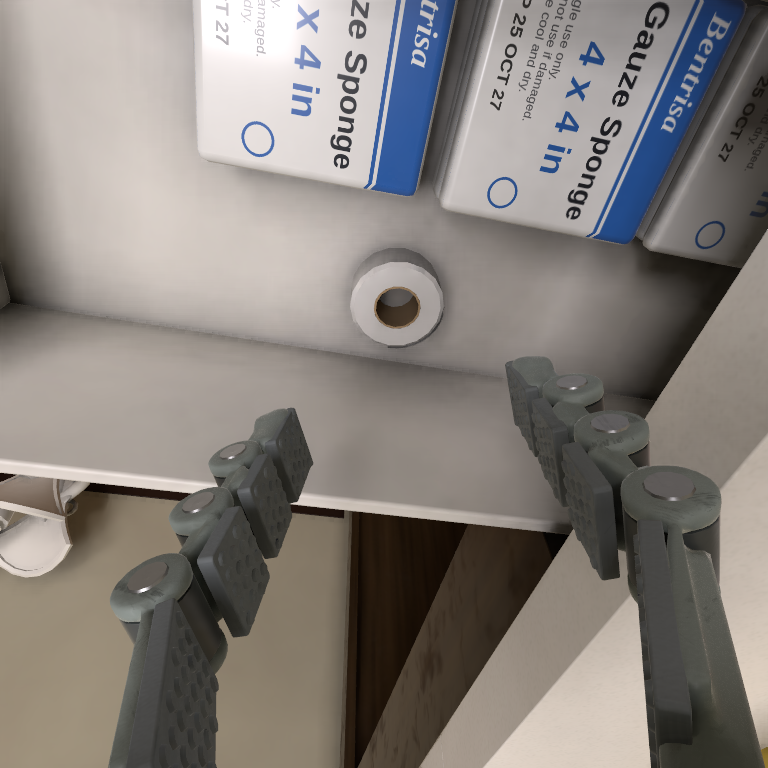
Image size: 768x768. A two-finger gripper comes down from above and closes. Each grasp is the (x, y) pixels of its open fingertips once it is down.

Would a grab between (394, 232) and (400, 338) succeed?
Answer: No

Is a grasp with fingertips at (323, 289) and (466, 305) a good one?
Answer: Yes

